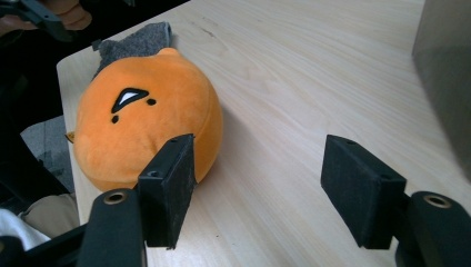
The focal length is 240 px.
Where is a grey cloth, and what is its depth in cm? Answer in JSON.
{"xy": [151, 39], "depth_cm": 37.4}
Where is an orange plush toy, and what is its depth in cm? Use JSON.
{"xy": [149, 102], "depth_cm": 16.3}
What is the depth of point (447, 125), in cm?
20.7
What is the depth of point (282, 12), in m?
0.422
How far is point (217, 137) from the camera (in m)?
0.193
